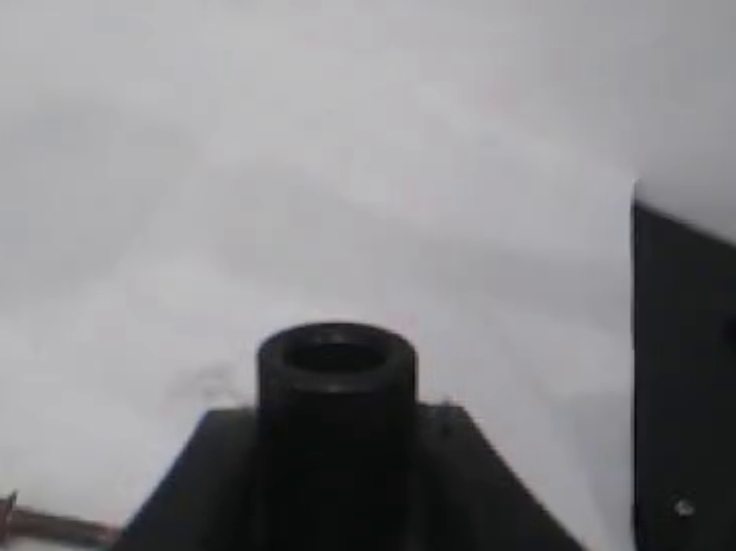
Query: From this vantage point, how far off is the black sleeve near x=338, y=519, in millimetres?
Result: The black sleeve near x=338, y=519 sits about 106 mm away.
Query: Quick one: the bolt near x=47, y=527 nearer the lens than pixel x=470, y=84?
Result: yep
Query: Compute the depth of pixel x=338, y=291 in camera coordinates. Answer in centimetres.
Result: It's roughly 52.4 cm from the lens.
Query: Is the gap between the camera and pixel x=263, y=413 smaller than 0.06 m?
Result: nope
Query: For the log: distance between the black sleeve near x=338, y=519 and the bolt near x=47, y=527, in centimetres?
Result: Roughly 30.6 cm in a straight line.
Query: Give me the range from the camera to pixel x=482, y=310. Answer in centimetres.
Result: 55.1 cm.
